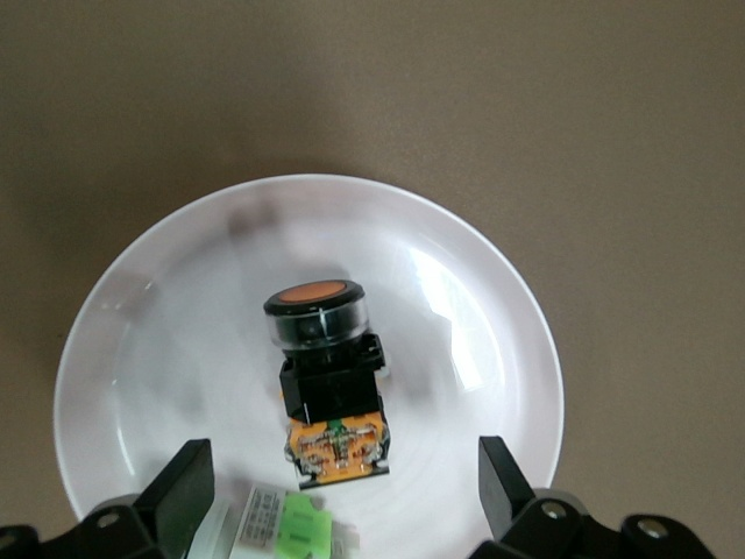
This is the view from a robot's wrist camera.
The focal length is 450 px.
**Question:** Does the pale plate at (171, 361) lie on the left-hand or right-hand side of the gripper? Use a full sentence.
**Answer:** Horizontally, the pale plate at (171, 361) is offset from the gripper to the left.

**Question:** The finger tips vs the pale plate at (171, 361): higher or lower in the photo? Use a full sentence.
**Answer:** The finger tips are lower in the photo.

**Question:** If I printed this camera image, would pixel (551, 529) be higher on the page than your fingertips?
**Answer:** No.

